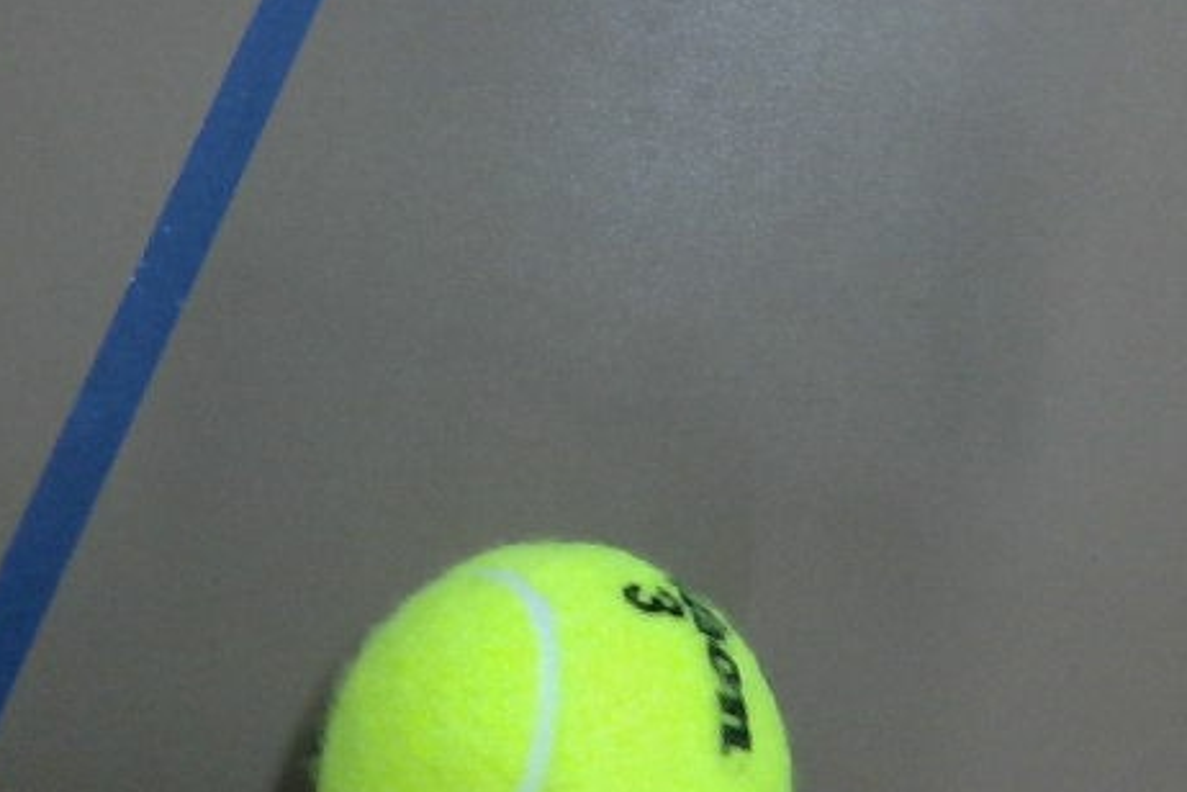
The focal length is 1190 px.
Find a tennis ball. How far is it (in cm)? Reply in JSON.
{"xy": [556, 726], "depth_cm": 15.3}
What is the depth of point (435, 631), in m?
0.17
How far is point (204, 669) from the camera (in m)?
0.20
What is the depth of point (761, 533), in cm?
22.1
